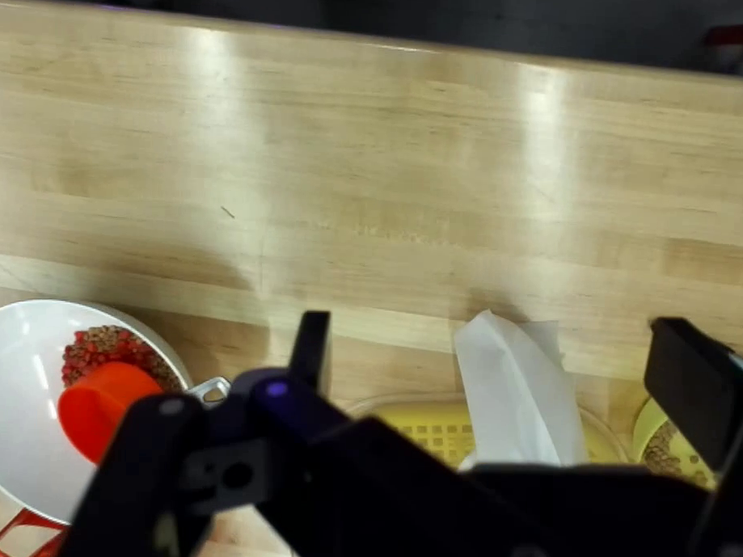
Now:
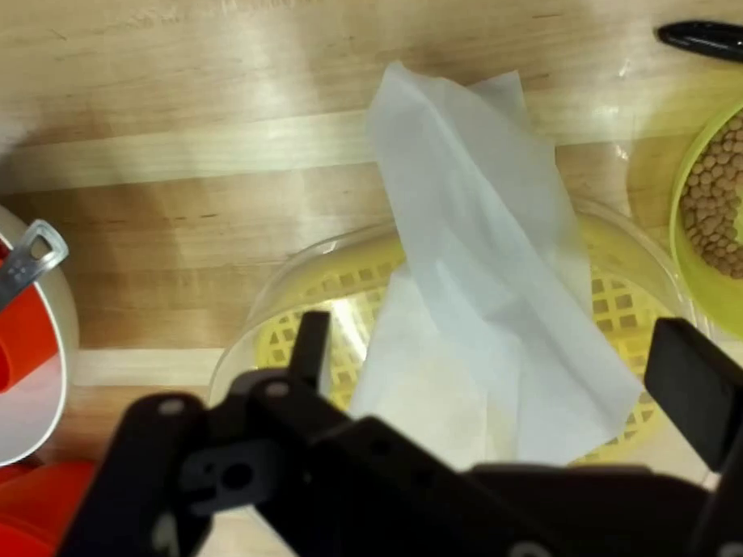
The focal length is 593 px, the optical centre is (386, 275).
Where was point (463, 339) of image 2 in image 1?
hidden
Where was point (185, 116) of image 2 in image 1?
[311, 291]
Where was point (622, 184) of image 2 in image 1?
[607, 404]
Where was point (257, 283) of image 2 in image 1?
hidden
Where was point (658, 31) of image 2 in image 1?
[651, 321]
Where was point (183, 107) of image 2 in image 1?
[312, 285]
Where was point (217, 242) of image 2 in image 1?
hidden
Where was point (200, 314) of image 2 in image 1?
hidden
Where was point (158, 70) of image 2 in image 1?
[301, 257]
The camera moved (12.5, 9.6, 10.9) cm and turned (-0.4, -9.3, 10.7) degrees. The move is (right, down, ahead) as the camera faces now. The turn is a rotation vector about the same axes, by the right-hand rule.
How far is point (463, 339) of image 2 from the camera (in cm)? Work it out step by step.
In image 1: hidden, so can't triangulate
Depth by eye ≈ 22.4 cm
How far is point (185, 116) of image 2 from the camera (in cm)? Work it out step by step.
In image 1: (311, 291)
Lens distortion: small
Without the rotation = (311, 291) rotated by (0.4, 9.3, -10.7) degrees = (411, 291)
Shift in x = 411 − 185 = 226 px
Pixels from centre = 411 − 386 = 25 px
Depth = (focal length × move right − pixels from centre × move ahead) / shift = (593 × 12.5 − 25 × 10.9) / 226 = (7412.5 − 272.5) / 226 = 7140 / 226 = 31.6 cm
